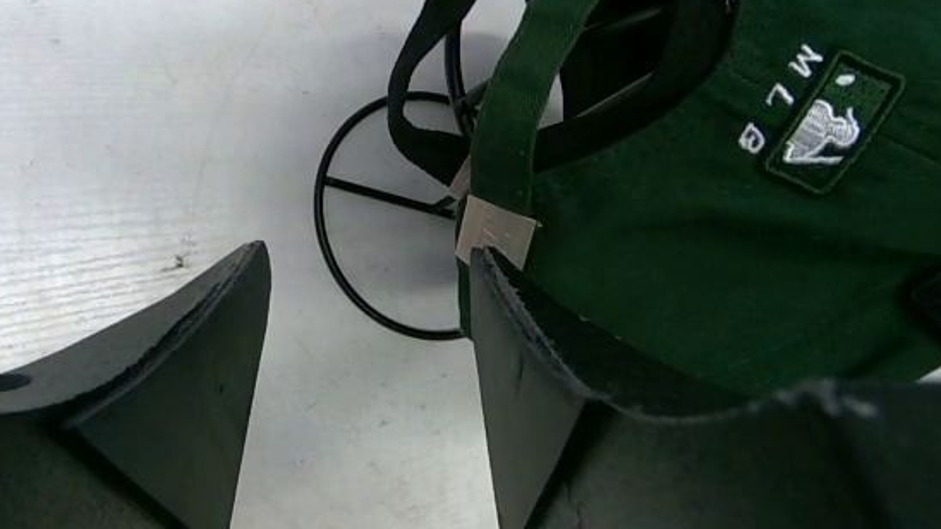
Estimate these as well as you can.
how much to nudge the hand left or right for the green fabric at [759, 279]
[inches] Just the number. Use signs: + is right. Answer: 4.0
How far forward must the end effector still travel before its fingertips draw even with the green fabric at [759, 279]? [inches] Just the number. Answer: 0.4
